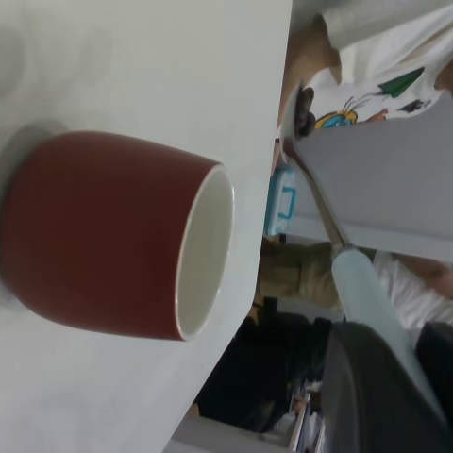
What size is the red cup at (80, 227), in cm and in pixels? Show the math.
Real span ~ 11.1 cm
Endpoints: (1, 210), (225, 258)
Span in pixels = sqrt((225 - 1)**2 + (258 - 210)**2) = 229 px
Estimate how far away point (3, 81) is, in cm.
24.3
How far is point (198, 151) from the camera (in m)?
0.497
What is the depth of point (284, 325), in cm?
280.8
